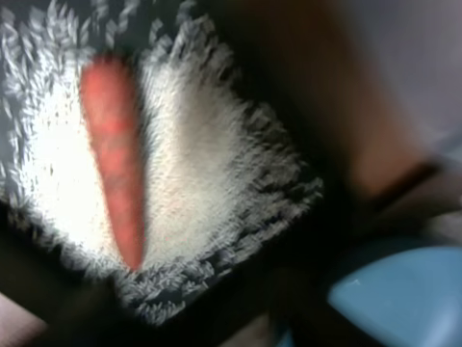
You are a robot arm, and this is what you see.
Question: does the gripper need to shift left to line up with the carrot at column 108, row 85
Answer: Yes

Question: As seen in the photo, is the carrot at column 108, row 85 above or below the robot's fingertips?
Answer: Above

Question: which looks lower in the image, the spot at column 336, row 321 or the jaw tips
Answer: The spot at column 336, row 321

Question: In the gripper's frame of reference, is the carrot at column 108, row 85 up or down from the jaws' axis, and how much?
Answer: 43 mm up

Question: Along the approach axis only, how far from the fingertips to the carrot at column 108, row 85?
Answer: About 91 mm

